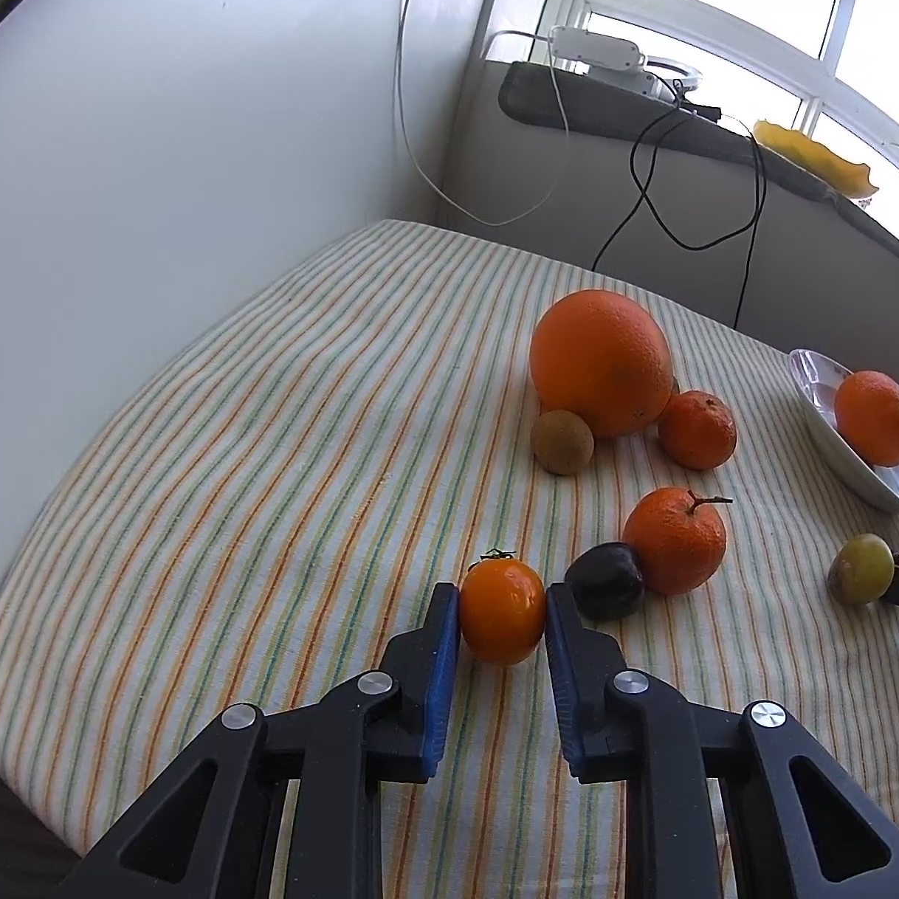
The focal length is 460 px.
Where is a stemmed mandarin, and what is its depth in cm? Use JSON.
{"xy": [674, 540], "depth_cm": 13.9}
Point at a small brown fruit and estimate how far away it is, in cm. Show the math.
Location: (562, 442)
Opposite edges: (562, 410), (562, 476)
Size in the image = 476 - 410 = 66 px
True size ≈ 2.6 cm
Distance from the camera = focal length × true size / size in the image = 460 × 2.6 / 66 = 18.1 cm
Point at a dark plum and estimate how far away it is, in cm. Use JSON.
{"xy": [604, 581], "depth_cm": 13.5}
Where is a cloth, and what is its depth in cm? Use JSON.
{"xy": [254, 433], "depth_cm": 16.0}
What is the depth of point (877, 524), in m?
0.219
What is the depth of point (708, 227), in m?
0.457
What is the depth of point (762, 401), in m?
0.277
